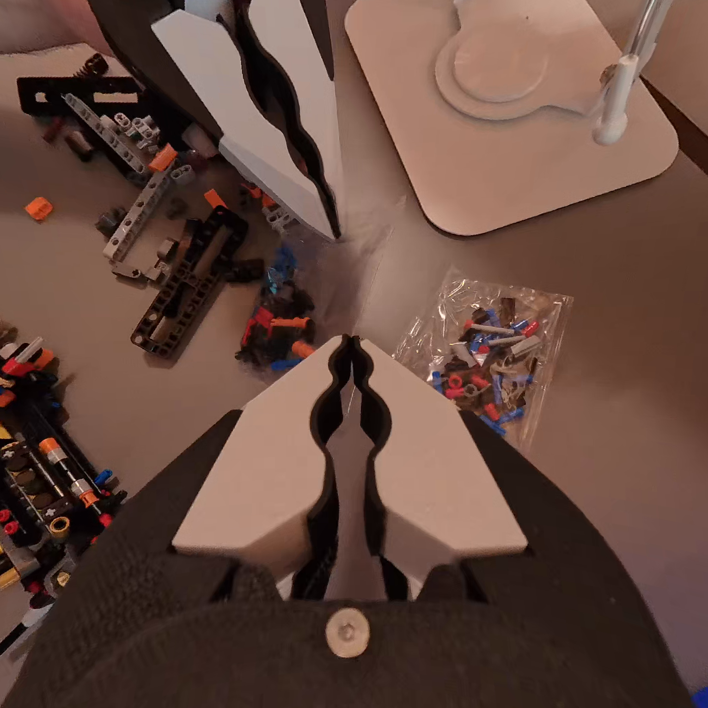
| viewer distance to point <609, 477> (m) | 0.193 |
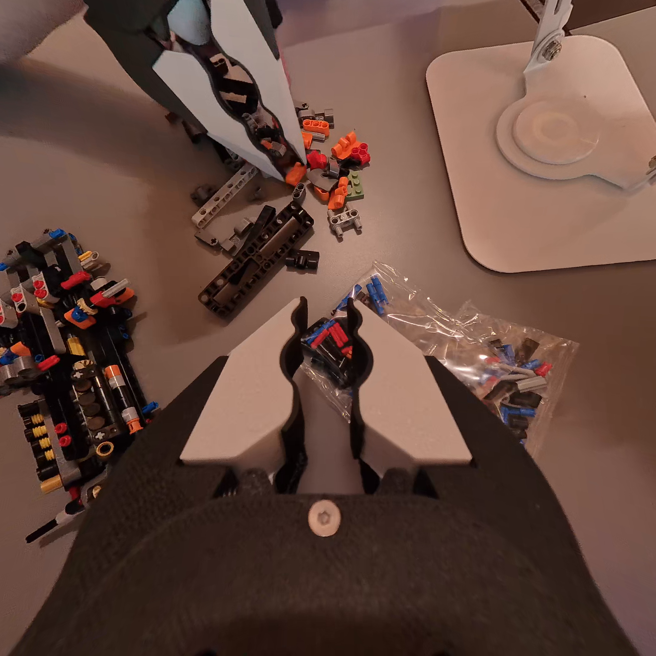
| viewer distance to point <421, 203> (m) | 0.222 |
